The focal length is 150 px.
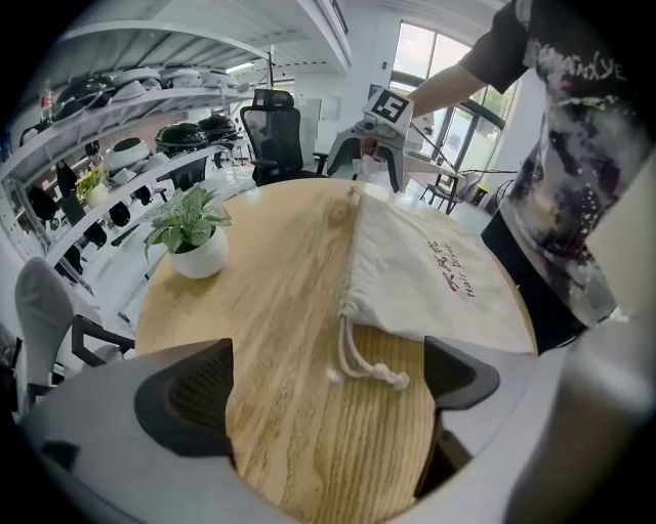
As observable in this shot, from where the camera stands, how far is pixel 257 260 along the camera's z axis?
16.8 cm

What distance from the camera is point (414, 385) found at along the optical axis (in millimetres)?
98

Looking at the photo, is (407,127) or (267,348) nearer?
(267,348)

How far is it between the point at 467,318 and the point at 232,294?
0.248 m

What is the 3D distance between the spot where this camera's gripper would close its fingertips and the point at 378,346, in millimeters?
38

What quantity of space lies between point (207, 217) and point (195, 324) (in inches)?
3.74

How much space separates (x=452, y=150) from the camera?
2.934 meters

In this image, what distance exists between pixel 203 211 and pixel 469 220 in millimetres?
3560

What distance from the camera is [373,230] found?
209 millimetres

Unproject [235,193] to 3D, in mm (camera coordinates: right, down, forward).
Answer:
(-900, -665, 1255)

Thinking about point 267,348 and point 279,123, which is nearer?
point 267,348

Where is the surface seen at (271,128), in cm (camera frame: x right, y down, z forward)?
(-46.2, -105.4, 92.9)

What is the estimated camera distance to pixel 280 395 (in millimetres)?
87

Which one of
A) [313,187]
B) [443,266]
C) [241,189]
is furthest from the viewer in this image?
[241,189]

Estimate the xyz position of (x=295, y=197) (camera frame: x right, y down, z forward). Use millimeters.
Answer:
(-69, -132, 286)

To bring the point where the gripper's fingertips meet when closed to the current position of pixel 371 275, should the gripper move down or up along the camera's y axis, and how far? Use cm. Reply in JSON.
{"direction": "up", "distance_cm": 4.2}

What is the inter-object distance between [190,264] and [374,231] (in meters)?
0.215

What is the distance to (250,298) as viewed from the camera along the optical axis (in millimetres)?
135

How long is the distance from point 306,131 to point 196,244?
178.70 inches

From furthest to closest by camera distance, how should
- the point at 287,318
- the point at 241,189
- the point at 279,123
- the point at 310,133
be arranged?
the point at 310,133 → the point at 241,189 → the point at 279,123 → the point at 287,318

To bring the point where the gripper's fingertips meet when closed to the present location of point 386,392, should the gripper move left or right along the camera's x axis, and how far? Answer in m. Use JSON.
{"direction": "right", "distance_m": 0.035}

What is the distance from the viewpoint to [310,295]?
0.483 ft

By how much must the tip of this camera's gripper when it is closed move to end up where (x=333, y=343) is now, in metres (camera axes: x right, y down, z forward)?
(-0.006, 0.011, 0.009)

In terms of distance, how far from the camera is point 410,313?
124 millimetres

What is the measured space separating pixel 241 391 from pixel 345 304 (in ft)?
0.339

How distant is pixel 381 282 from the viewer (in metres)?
0.146

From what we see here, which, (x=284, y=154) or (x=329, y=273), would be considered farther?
(x=284, y=154)
